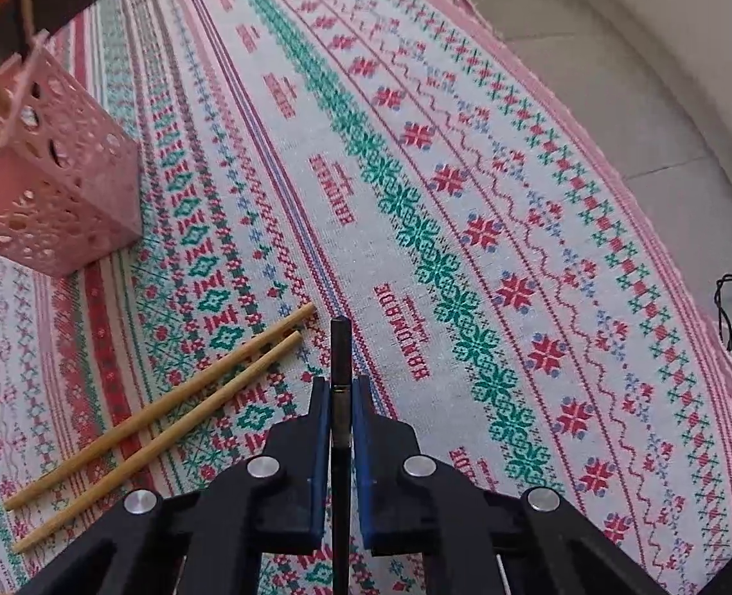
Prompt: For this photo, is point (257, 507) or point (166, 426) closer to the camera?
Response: point (257, 507)

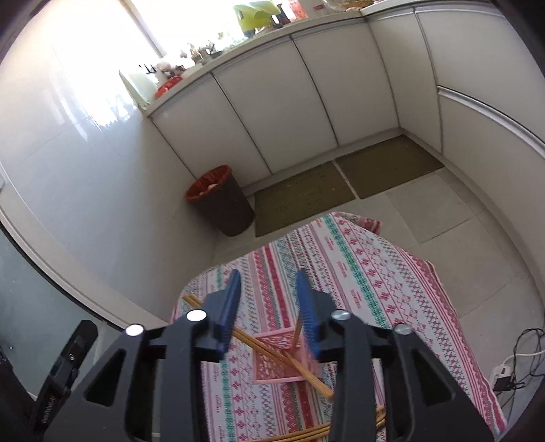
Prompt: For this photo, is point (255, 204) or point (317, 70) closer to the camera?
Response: point (317, 70)

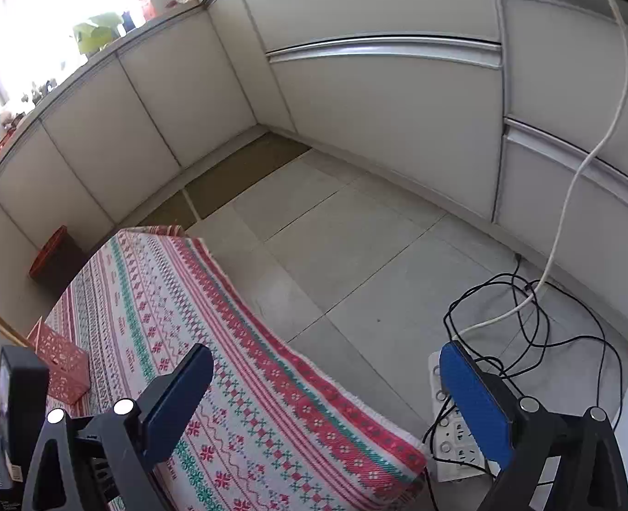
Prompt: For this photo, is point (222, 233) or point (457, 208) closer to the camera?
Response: point (457, 208)

